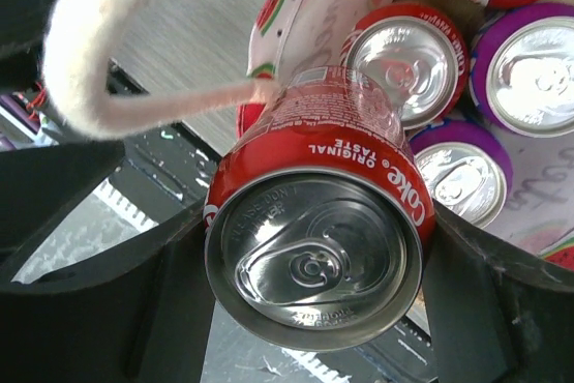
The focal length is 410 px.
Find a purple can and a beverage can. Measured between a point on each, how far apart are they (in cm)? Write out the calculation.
Purple can: pixel (543, 78), depth ≈ 18.1 cm
Beverage can: pixel (405, 45), depth ≈ 18.9 cm
Offset in the image plane ≈ 6.3 cm
Depth offset = 18.9 - 18.1 = 0.8 cm
Distance = √(offset in the image plane² + depth offset²) = √(6.3² + 0.8²) = 6.4 cm
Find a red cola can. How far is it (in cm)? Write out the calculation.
Position in the image: (321, 212)
Edge pixels: (238, 143), (415, 295)
Apparent size = √((415 - 238)² + (295 - 143)²) = 233 px
Physical size ≈ 6.2 cm
Distance from the camera = focal length · physical size / apparent size = 410 · 6.2 / 233 = 10.9 cm
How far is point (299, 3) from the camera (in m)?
0.181
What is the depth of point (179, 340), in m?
0.097
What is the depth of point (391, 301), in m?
0.107
